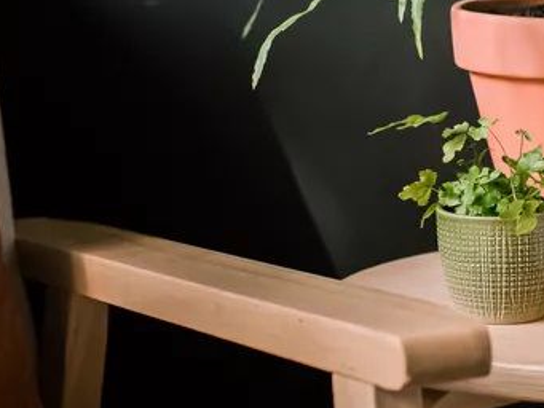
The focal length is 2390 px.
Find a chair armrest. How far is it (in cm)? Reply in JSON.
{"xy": [257, 305], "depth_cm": 140.0}
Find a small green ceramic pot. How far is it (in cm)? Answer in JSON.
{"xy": [501, 265], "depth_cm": 150.9}
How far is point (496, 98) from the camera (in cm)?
164.8
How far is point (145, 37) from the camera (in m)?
1.816
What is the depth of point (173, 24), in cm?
181.8
